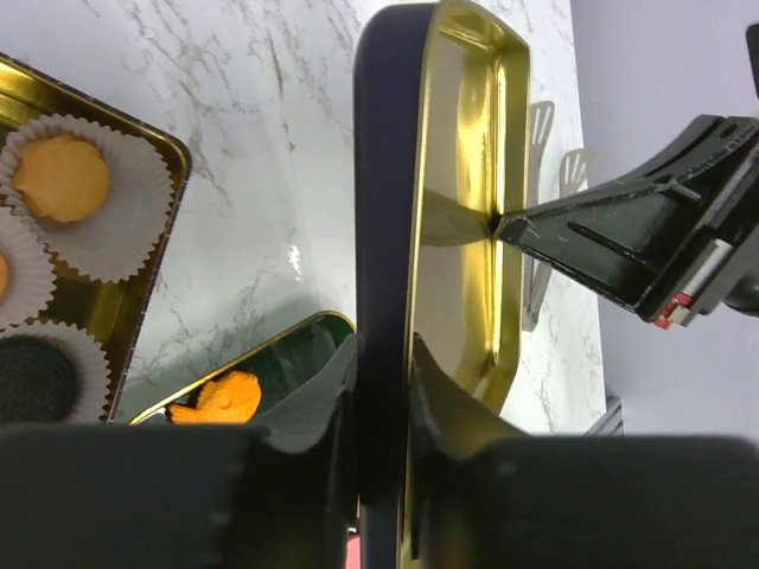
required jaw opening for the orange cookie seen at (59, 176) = 4 centimeters.
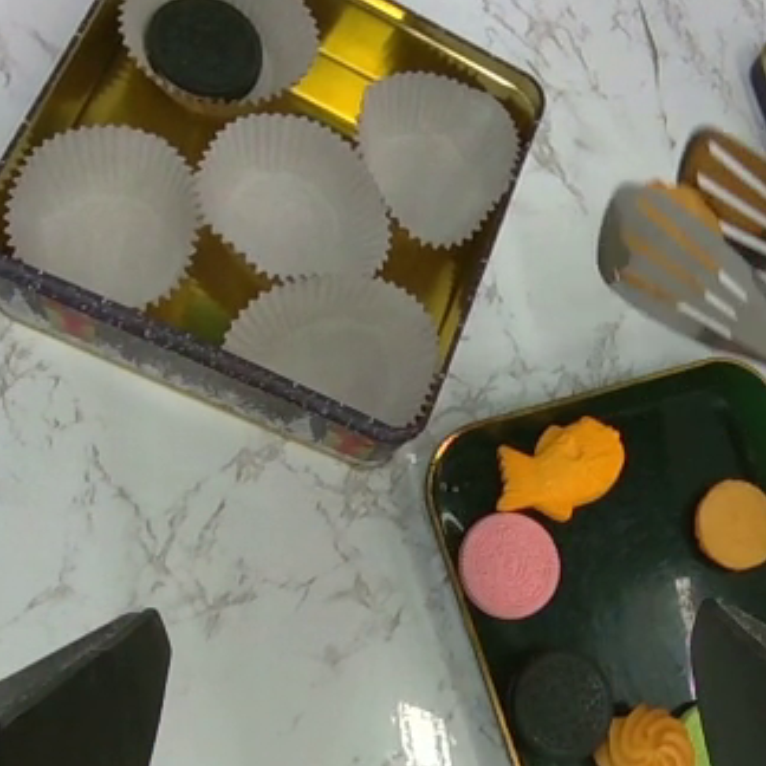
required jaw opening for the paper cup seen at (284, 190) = 7 centimeters.
